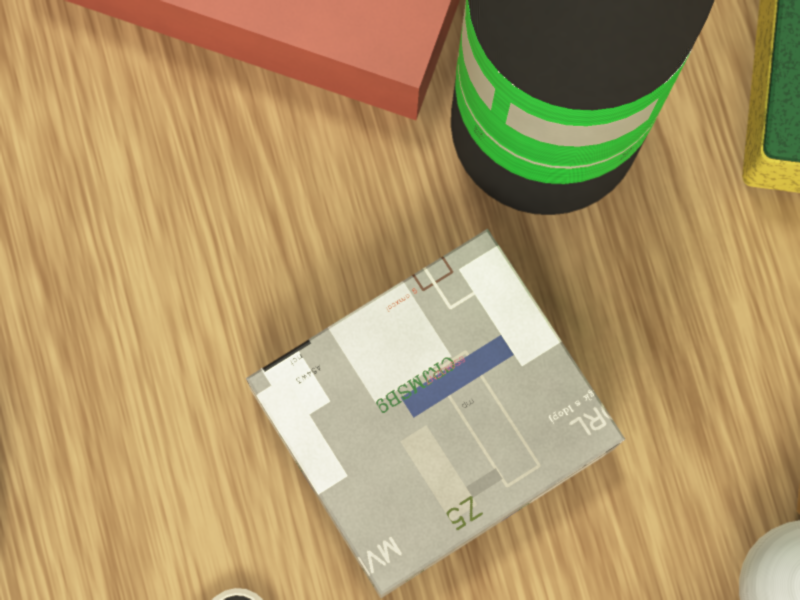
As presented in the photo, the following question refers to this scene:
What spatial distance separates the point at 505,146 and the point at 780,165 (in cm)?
8.9

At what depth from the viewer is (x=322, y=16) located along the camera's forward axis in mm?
578

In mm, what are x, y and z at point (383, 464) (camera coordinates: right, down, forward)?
(-5, 47, 559)

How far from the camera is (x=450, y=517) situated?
55.6cm

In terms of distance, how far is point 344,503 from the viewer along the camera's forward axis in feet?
1.83

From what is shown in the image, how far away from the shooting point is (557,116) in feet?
1.63

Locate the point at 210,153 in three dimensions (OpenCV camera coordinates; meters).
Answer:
(-0.059, -0.046, 0.605)

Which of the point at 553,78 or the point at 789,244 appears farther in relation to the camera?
the point at 789,244

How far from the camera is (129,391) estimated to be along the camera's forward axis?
59.1 cm

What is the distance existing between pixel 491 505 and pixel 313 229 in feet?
0.35

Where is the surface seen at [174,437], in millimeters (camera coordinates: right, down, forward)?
(-68, 42, 588)

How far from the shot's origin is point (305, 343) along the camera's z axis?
22.26 inches

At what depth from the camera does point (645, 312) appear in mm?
597

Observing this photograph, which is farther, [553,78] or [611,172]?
[611,172]

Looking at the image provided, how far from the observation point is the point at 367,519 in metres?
0.56

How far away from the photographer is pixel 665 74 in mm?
481

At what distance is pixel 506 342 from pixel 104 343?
0.407 feet

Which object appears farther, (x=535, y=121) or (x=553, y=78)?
(x=535, y=121)

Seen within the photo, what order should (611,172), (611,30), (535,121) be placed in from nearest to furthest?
1. (611,30)
2. (535,121)
3. (611,172)

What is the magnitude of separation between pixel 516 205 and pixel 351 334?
0.07 metres

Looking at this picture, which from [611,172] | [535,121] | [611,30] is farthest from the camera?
[611,172]

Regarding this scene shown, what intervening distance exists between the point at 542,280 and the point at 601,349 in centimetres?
2.8

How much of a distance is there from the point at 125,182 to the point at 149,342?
0.167ft
